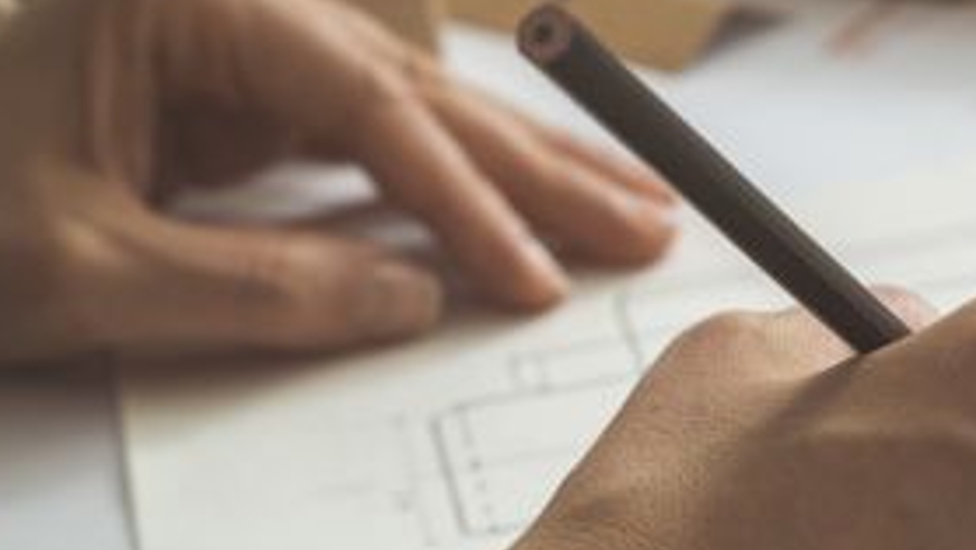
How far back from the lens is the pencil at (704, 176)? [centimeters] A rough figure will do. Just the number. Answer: 77
